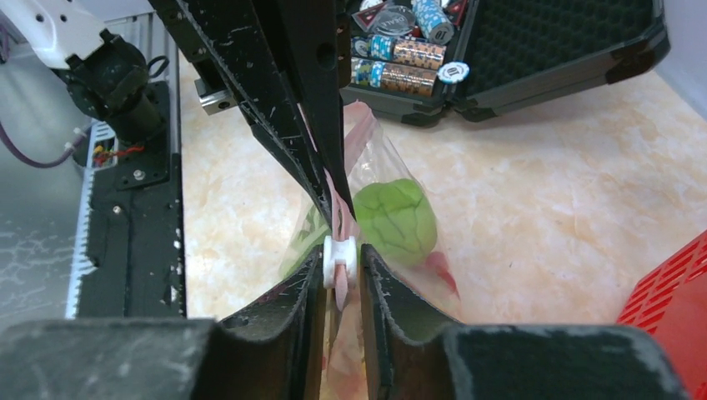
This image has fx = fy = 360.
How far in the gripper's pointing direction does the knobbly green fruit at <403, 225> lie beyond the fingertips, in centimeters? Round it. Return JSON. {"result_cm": 3}
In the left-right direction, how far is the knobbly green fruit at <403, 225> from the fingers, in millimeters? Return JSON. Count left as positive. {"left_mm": -31}
